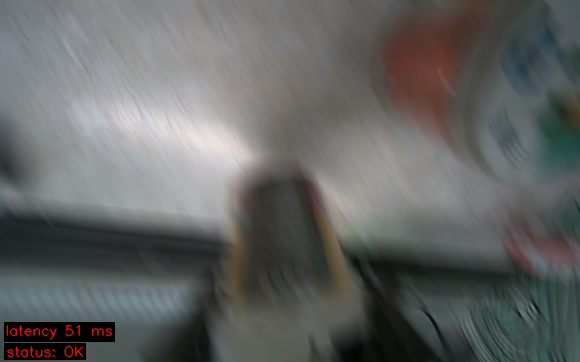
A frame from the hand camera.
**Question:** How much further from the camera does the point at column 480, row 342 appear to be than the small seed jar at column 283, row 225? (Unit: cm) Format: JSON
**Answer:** {"result_cm": 27.8}

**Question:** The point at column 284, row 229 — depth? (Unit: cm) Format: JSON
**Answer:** {"result_cm": 8.3}

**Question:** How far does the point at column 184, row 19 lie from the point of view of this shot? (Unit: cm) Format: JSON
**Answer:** {"result_cm": 12.1}

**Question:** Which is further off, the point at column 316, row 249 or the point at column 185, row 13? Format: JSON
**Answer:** {"result": "point at column 185, row 13"}

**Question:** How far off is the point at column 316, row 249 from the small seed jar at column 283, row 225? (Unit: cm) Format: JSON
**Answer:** {"result_cm": 1.6}

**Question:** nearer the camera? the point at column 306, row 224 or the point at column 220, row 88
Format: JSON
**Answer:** {"result": "point at column 306, row 224"}

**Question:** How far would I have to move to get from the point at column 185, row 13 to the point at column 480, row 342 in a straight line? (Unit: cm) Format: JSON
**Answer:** {"result_cm": 59.0}

